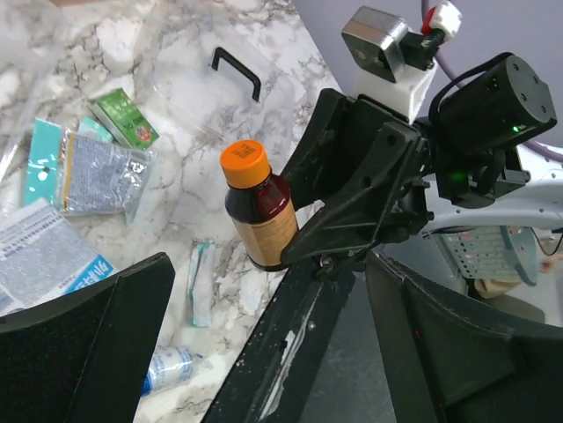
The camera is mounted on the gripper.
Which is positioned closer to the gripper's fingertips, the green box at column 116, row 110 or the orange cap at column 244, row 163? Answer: orange cap
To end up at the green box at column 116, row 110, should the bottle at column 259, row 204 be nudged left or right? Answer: left
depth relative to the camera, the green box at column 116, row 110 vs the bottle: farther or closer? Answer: farther
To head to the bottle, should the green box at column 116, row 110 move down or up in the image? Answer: down
